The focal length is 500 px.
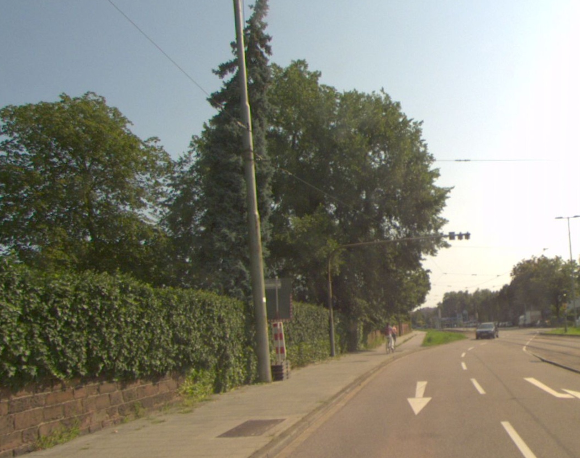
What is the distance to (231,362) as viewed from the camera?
41.3ft

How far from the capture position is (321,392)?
12.0m

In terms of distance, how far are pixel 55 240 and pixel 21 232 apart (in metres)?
2.48

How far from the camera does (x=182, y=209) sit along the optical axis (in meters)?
27.7

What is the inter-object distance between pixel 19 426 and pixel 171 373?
366 centimetres

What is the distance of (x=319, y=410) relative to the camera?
9301 mm

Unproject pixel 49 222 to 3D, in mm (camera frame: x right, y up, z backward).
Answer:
(-8358, -50, -22444)

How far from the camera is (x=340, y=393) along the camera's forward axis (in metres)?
11.5

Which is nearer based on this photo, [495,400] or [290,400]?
[495,400]

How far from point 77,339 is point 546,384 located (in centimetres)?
893

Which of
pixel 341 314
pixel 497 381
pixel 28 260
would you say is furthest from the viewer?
pixel 341 314

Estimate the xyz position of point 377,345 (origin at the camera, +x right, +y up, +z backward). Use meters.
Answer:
(6.12, -8.03, -34.45)

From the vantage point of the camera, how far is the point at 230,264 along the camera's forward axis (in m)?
19.4

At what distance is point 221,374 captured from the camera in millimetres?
12425

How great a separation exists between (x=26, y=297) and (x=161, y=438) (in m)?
2.69

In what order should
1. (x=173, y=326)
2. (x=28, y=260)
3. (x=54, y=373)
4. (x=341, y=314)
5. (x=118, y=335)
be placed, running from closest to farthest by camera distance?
(x=54, y=373) → (x=118, y=335) → (x=173, y=326) → (x=28, y=260) → (x=341, y=314)

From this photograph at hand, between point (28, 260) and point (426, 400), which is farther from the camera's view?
point (28, 260)

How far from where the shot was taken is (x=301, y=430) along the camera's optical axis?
25.2ft

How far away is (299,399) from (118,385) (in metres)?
3.73

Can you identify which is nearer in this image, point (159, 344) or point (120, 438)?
point (120, 438)

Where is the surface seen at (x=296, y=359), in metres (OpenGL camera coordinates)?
(0.31, -4.71, -18.48)

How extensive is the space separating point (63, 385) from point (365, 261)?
85.7ft

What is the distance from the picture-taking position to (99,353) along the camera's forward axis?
8.51 metres
